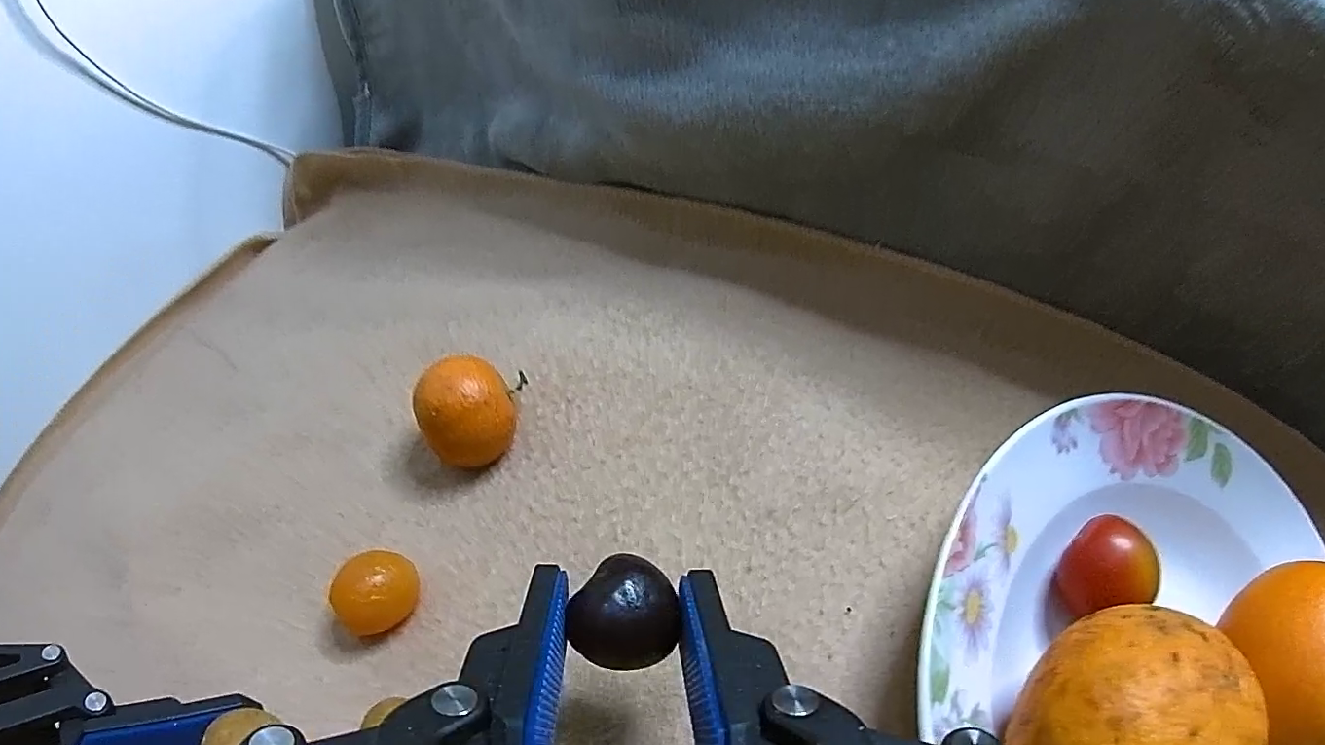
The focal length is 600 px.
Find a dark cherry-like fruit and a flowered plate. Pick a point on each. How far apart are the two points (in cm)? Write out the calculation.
Dark cherry-like fruit: at (623, 617), depth ≈ 11.1 cm
Flowered plate: at (997, 551), depth ≈ 12.9 cm
Gap in the image plane ≈ 9.6 cm
Depth gap = 12.9 − 11.1 = 1.8 cm
Distance = √(gap in the image plane² + depth gap²) = √(9.6² + 1.8²) = 9.8 cm
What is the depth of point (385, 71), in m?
0.307
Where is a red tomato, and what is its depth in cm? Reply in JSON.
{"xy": [1110, 565], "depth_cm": 11.4}
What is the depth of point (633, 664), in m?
0.114
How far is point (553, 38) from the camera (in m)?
0.223
